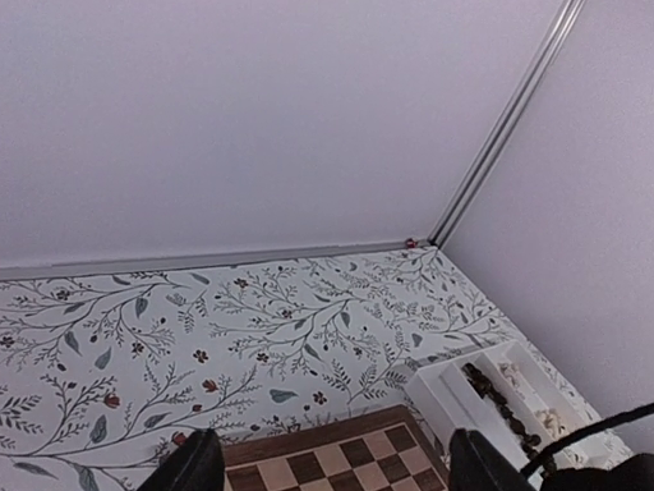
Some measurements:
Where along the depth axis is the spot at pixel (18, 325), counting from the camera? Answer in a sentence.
Along the camera's viewing axis, the spot at pixel (18, 325) is 14.7 inches out.

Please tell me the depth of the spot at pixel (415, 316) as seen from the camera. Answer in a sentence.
The depth of the spot at pixel (415, 316) is 27.1 inches.

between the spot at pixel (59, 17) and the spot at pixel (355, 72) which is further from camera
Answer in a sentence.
Between the spot at pixel (59, 17) and the spot at pixel (355, 72), the object deeper in the scene is the spot at pixel (355, 72).

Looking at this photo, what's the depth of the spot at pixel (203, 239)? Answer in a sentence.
From where the picture was taken, the spot at pixel (203, 239) is about 23.8 inches away.

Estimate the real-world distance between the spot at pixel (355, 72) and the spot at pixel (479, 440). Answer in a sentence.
From the spot at pixel (355, 72) to the spot at pixel (479, 440) it is 21.5 inches.

